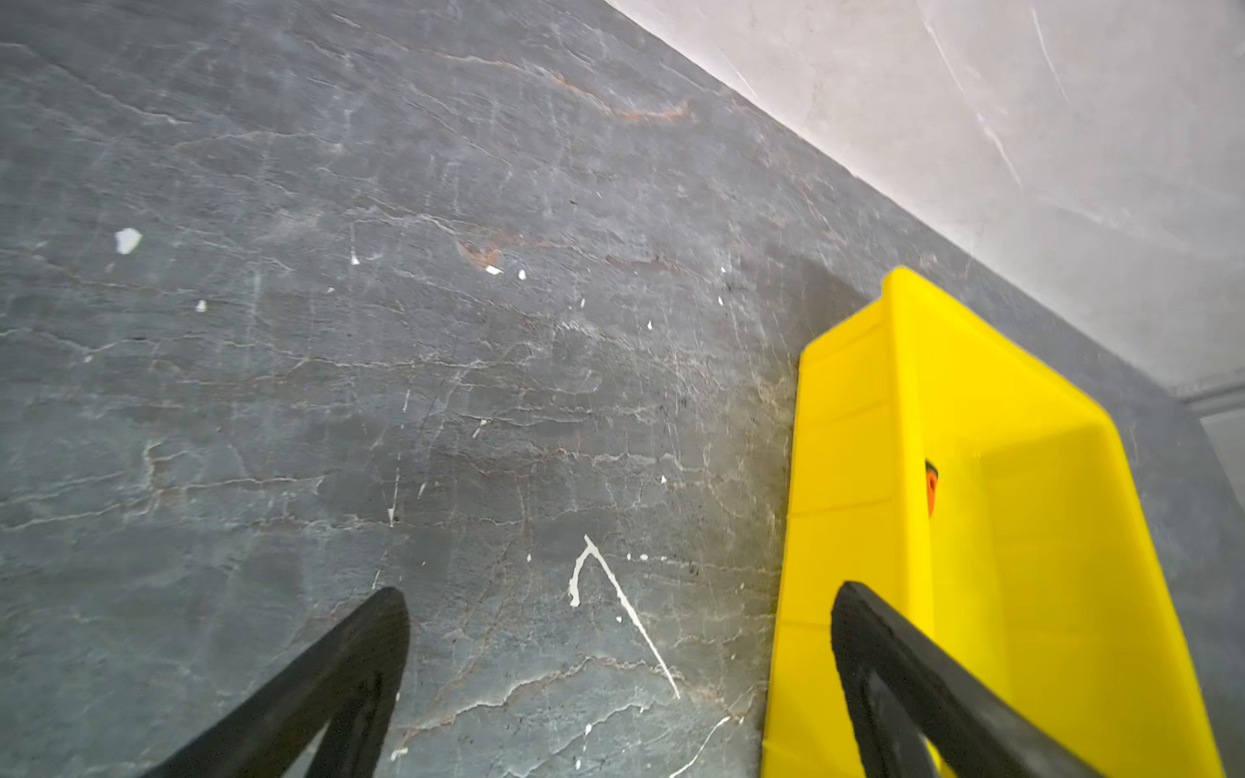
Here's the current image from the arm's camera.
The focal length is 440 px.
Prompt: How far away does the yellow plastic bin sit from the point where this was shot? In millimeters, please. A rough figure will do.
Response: 285

